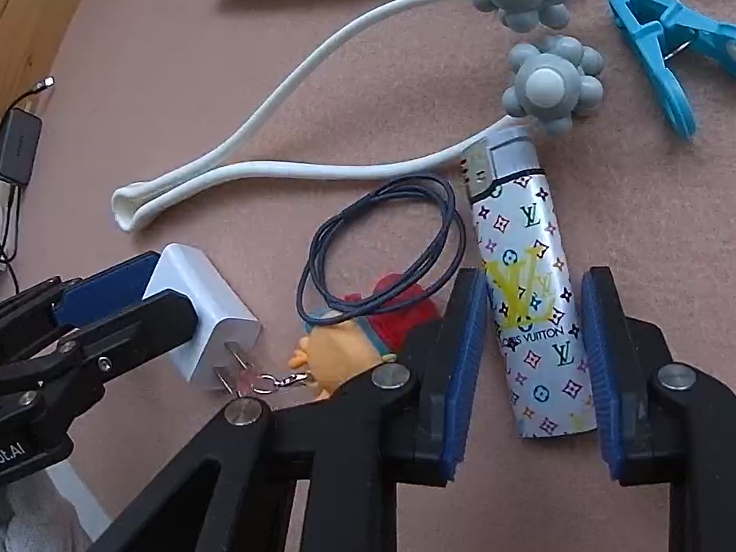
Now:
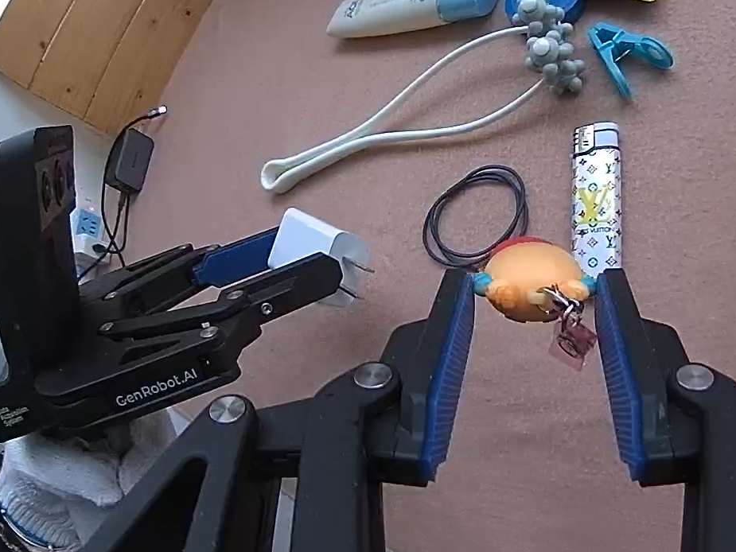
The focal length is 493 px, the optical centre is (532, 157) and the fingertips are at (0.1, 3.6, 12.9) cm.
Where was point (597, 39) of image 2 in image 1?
[630, 14]
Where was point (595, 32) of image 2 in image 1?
[625, 0]
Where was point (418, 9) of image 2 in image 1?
out of view
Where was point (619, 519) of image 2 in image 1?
out of view
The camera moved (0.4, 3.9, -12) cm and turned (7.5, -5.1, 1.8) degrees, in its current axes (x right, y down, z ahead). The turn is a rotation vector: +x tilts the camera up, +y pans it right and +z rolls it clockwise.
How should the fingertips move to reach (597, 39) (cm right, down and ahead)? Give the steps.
In image 1: (630, 14)
Lens distortion: small
With the camera's turn undone = (630, 14) rotated by (-7.5, 5.1, -1.8) degrees = (669, 76)
Disparity in x = 669 - 597 = 72 px
Pixels from centre = 669 - 532 = 137 px
Depth = (focal length * move right - pixels from centre * move ahead) / disparity = (493 * 0.4 - 137 * (-12)) / 72 = (197.2 - (-1644)) / 72 = 1841.2 / 72 = 25.6 cm
Right of the camera: about 3.5 cm
Down from the camera: about -6.3 cm
Offset = (right, down, depth) - fingertips = (3.5, -6.3, 25.6) - (0.1, 3.6, 12.9) = (3.4, -9.9, 12.7) cm
Between the fingers? no
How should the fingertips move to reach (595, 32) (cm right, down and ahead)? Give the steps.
In image 1: (625, 0)
Lens distortion: small
With the camera's turn undone = (625, 0) rotated by (-7.5, 5.1, -1.8) degrees = (664, 63)
Disparity in x = 664 - 595 = 69 px
Pixels from centre = 664 - 532 = 132 px
Depth = (focal length * move right - pixels from centre * move ahead) / disparity = (493 * 0.4 - 132 * (-12)) / 69 = (197.2 - (-1584)) / 69 = 1781.2 / 69 = 25.8 cm
Right of the camera: about 3.4 cm
Down from the camera: about -6.7 cm
Offset = (right, down, depth) - fingertips = (3.4, -6.7, 25.8) - (0.1, 3.6, 12.9) = (3.3, -10.3, 12.9) cm
Between the fingers? no
